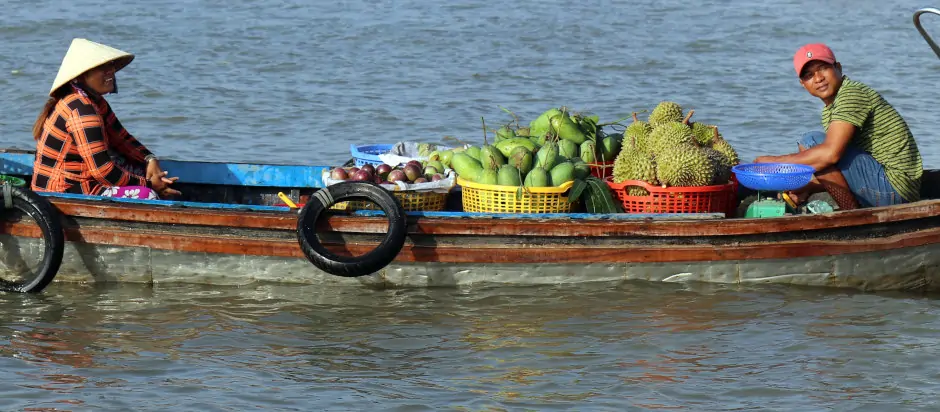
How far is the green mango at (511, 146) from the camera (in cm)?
1327.3
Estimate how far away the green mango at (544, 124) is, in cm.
1385.9
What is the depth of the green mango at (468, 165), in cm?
1298.4
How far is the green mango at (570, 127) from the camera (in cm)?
1366.4
